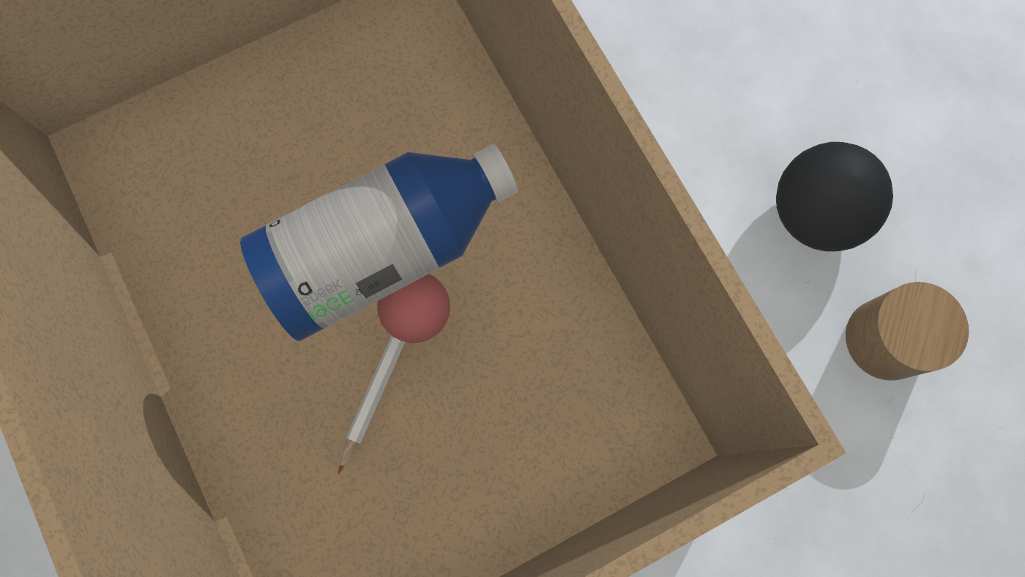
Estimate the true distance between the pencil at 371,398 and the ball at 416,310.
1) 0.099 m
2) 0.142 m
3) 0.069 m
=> 3
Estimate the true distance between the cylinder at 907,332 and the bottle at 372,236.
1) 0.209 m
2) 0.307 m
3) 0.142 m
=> 2
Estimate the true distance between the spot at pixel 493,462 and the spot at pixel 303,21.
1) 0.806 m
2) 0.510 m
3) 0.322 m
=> 3
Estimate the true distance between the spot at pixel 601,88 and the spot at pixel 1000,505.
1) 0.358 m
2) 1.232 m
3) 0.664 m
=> 1
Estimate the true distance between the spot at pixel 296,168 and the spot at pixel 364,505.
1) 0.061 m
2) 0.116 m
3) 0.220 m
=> 3
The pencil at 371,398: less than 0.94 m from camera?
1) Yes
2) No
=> 1
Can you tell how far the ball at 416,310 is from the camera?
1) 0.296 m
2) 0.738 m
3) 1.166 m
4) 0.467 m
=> 4
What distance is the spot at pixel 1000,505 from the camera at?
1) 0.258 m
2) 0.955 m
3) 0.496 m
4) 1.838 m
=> 3
